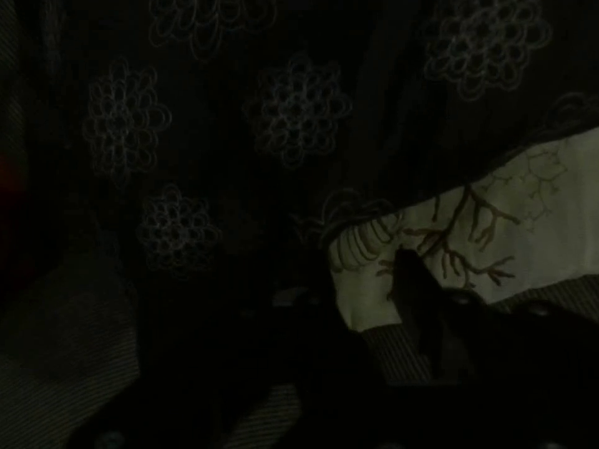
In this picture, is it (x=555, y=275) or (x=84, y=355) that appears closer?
(x=555, y=275)

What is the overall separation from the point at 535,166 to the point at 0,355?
1.948 ft

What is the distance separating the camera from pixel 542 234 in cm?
35.0

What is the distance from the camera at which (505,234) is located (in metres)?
0.354

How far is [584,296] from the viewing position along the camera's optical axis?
0.387m

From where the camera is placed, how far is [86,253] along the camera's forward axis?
23.71 inches

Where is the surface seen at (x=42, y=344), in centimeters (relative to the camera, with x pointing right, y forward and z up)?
(-30.1, 52.3, -14.1)

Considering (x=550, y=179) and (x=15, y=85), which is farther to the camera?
(x=15, y=85)

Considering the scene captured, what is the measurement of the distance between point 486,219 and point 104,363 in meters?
0.415

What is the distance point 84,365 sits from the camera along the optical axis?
1.637 ft

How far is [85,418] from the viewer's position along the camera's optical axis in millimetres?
467

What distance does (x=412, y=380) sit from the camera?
406 mm

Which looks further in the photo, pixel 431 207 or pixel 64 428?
pixel 64 428

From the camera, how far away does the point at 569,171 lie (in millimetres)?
350

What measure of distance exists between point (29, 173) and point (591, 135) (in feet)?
1.921

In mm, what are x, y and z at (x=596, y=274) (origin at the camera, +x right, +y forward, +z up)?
(246, 391, -41)

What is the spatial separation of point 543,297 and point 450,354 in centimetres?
31.9

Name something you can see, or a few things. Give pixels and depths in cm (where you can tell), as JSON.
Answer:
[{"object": "white pillow", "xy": [596, 200], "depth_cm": 34.6}, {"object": "dark pillow", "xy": [228, 155]}]
